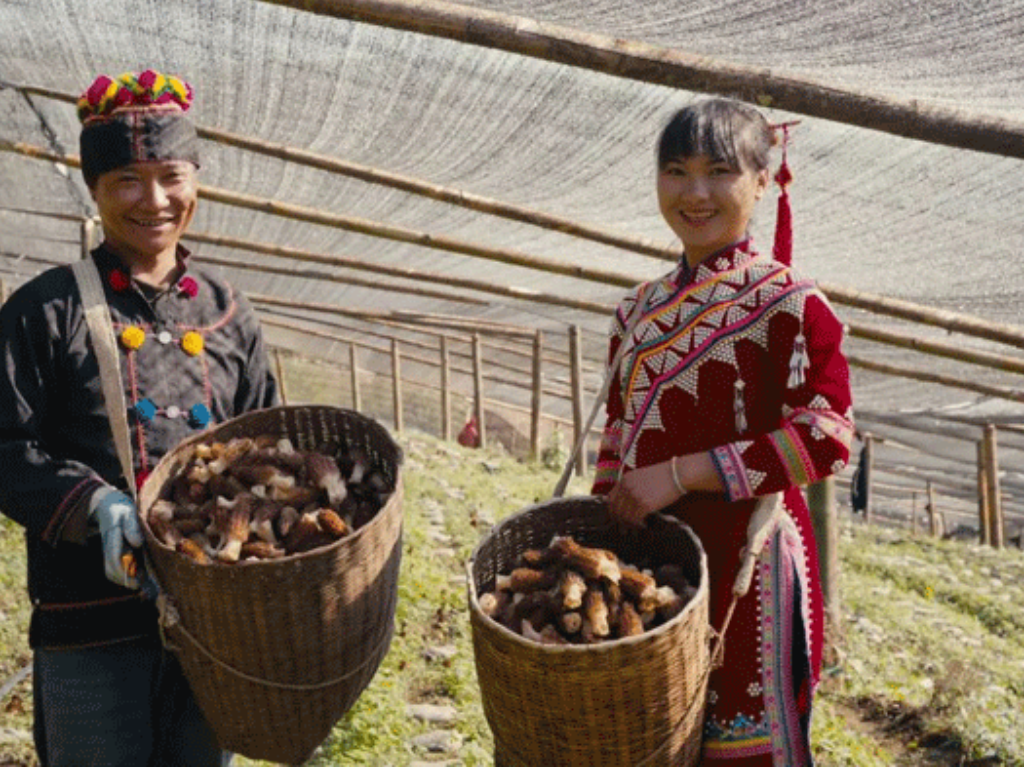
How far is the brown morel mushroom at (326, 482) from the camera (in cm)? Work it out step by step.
Edges: (305, 453), (337, 507)
Physical span ≈ 13.3 cm
Apparent span = sqrt((337 - 305)^2 + (507 - 453)^2) = 63 px
Focal length ≈ 1120 px
Distance from the camera = focal length * physical span / apparent span = 1120 * 13.3 / 63 = 236.4 cm
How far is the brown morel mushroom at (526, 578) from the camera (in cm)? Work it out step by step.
Edges: (496, 579), (555, 581)
Physical span ≈ 11.7 cm
Apparent span = sqrt((555 - 496)^2 + (581 - 579)^2) = 59 px
Distance from the camera = focal length * physical span / apparent span = 1120 * 11.7 / 59 = 222.1 cm
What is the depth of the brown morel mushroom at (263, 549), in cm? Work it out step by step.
Edges: (241, 550), (284, 550)
Physical span ≈ 8.2 cm
Apparent span = 284 - 241 = 43 px
Distance from the camera = focal length * physical span / apparent span = 1120 * 8.2 / 43 = 213.6 cm
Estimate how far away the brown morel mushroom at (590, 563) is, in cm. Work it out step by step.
Edges: (550, 546), (621, 573)
Physical span ≈ 14.7 cm
Apparent span = sqrt((621 - 550)^2 + (573 - 546)^2) = 76 px
Distance from the camera = focal length * physical span / apparent span = 1120 * 14.7 / 76 = 216.6 cm
